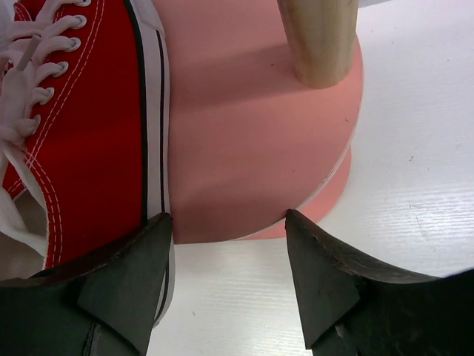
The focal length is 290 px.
Q: Can you see if the pink board @ (259, 140) is left of the fingertips?
A: No
Q: Compute the lateral displacement of the shoe @ (84, 96) from the center of the fingertips. Report lengths in m. Use a full sentence.
A: The side-to-side move that centers the gripper on the shoe @ (84, 96) is 0.073m left.
Q: sideways move needed to align with the wooden post (m)? Use a full sentence.
A: Measured left/right from the fingertips, the wooden post sits 0.036m right.
Q: What's the camera's distance to the wooden post (m)? Use a full sentence.
A: The distance from the camera to the wooden post is 0.107m.
